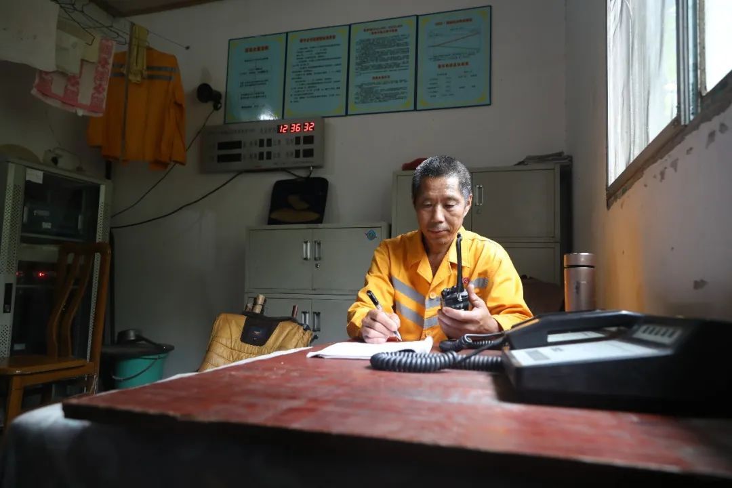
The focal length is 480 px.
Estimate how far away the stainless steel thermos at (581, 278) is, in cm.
134.2
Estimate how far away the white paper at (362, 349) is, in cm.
106.5
